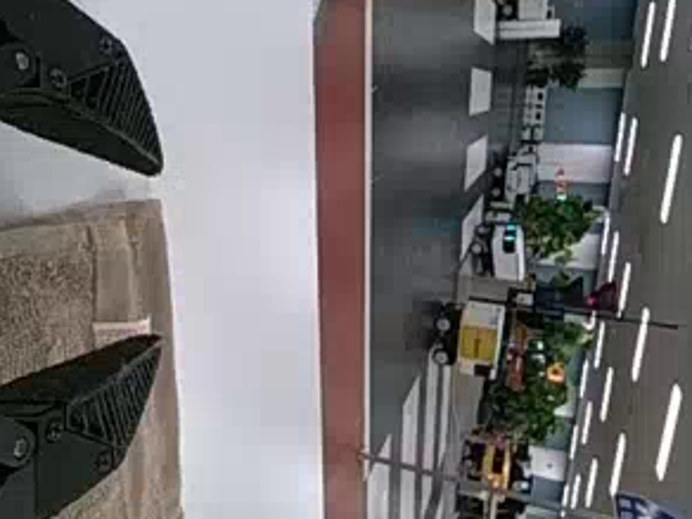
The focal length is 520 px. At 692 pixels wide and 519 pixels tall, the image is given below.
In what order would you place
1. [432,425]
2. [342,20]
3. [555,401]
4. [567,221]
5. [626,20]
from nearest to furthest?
[342,20] < [432,425] < [567,221] < [555,401] < [626,20]

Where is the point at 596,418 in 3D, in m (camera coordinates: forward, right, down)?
(11.302, 5.518, 3.508)

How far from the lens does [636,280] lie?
924.4 cm

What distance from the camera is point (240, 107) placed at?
30.6cm

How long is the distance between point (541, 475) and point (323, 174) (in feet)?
50.76

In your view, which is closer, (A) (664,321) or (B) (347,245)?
(B) (347,245)

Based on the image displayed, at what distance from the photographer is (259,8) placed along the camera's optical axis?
311mm

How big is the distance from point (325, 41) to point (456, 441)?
691.2 cm

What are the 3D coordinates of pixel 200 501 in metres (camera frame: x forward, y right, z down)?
(0.315, -0.090, 0.149)

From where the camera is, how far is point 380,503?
4.12 metres

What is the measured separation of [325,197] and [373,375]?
1.59m

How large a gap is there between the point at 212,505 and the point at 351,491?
3473mm

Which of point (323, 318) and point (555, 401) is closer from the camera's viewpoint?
point (323, 318)

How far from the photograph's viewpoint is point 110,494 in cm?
23.1

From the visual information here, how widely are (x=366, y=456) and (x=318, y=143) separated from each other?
215.2cm

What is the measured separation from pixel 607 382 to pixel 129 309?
11872 millimetres

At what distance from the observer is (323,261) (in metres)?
2.61

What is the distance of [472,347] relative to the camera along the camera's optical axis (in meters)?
5.29

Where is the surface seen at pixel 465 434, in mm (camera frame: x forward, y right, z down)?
(8555, 1990, 2920)

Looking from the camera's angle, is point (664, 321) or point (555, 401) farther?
point (555, 401)

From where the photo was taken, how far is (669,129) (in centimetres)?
798.2

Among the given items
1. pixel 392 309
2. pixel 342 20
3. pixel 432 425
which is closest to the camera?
pixel 342 20

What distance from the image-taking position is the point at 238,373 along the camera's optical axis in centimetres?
33.9
